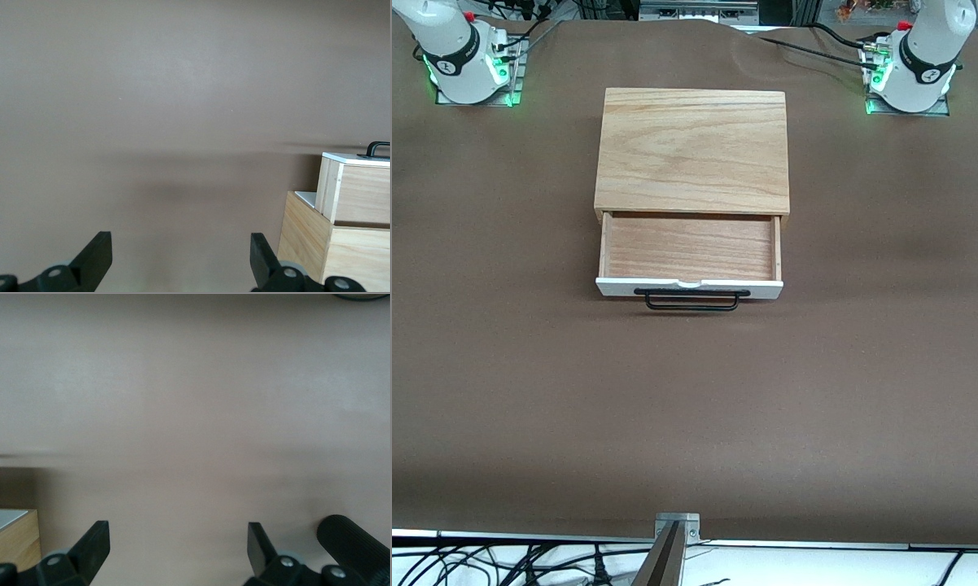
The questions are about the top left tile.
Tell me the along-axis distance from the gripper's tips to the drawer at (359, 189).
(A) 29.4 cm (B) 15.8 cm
(A)
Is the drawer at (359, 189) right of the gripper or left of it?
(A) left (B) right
(B)
